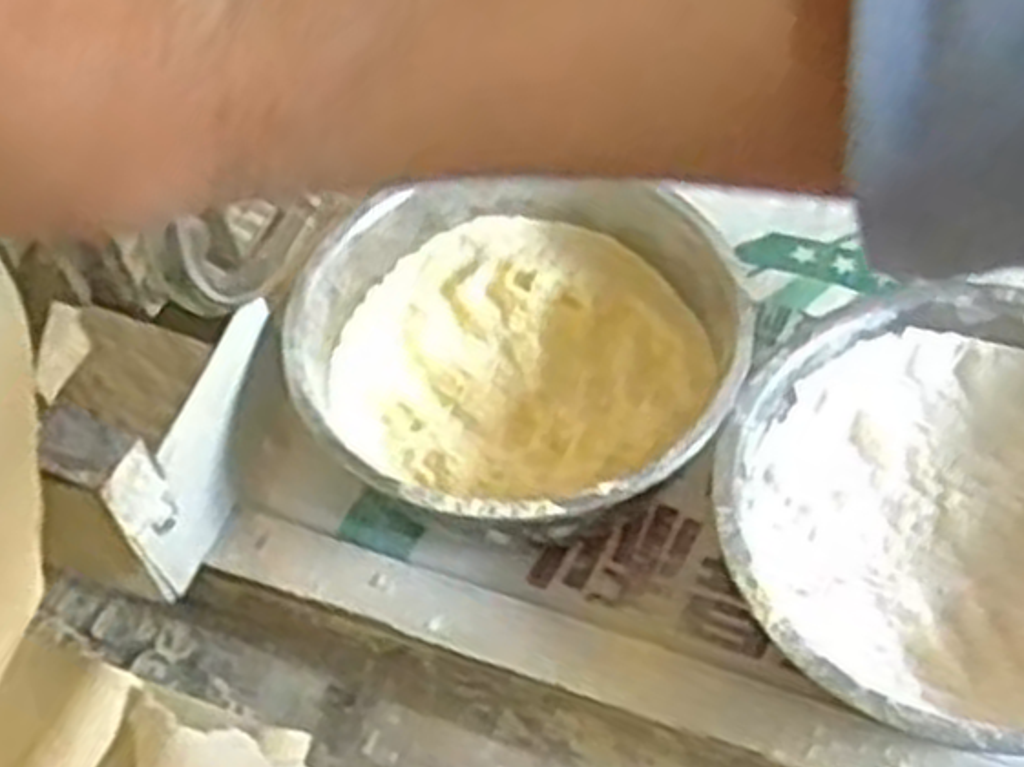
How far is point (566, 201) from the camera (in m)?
0.67
